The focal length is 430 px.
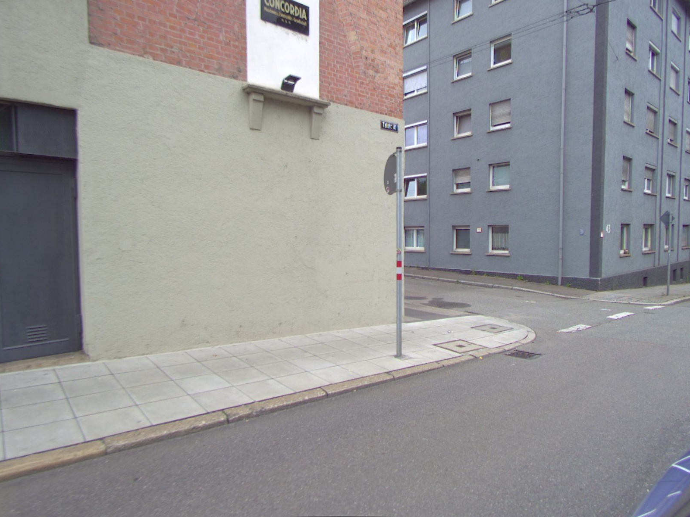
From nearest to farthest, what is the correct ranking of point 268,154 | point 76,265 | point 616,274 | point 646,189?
point 76,265 → point 268,154 → point 616,274 → point 646,189

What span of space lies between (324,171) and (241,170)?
1.55 metres

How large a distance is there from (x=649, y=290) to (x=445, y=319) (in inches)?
474

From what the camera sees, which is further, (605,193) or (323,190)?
(605,193)

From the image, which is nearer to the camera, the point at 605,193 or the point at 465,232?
the point at 605,193

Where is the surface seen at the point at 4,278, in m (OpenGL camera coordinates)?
(-3.85, -0.22, -4.82)

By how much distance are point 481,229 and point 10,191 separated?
18.0 m

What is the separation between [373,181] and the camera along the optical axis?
8152 millimetres

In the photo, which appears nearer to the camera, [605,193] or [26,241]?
[26,241]

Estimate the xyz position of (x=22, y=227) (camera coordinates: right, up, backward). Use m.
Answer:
(-3.72, 0.35, -4.91)

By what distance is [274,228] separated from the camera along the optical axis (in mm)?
6811

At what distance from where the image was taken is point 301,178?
708 centimetres

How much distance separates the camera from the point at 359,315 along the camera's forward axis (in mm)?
8084

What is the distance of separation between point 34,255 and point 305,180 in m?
3.86

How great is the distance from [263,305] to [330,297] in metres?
1.34

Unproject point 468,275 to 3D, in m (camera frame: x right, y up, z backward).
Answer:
(5.50, -0.75, -19.10)

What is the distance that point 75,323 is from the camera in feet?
17.3

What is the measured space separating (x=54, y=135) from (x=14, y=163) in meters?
0.51

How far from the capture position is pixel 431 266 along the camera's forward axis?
21995mm

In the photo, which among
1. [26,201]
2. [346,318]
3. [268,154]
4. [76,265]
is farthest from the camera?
[346,318]

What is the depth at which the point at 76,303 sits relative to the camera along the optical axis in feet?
17.3

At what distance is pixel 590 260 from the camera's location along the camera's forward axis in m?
16.3

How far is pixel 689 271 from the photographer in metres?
24.4
